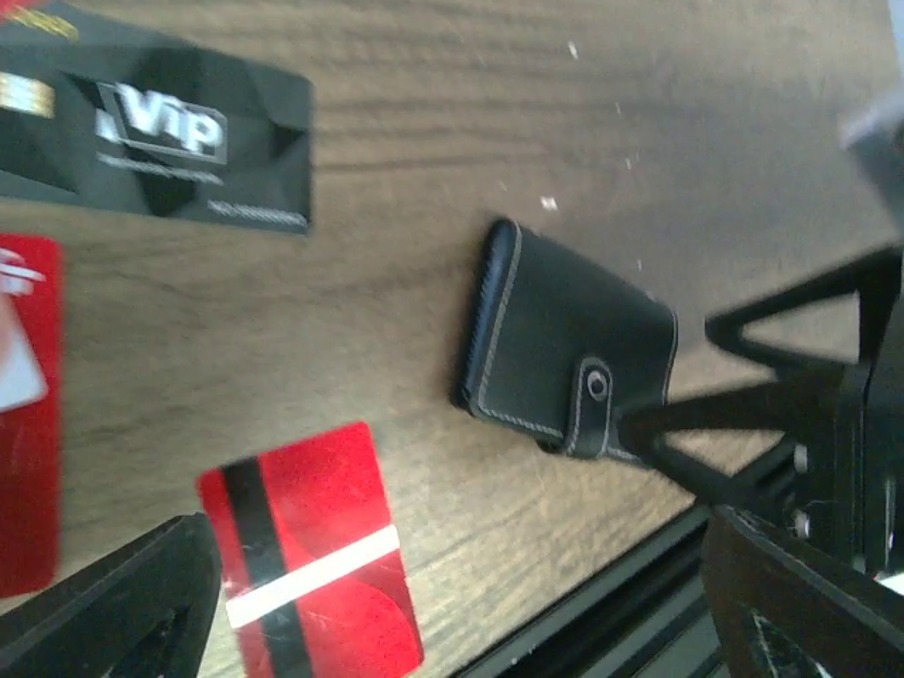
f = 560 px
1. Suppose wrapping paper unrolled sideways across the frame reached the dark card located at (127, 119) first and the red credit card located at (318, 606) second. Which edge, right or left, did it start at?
left
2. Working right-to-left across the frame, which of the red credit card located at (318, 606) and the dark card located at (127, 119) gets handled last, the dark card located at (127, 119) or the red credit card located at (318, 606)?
the dark card
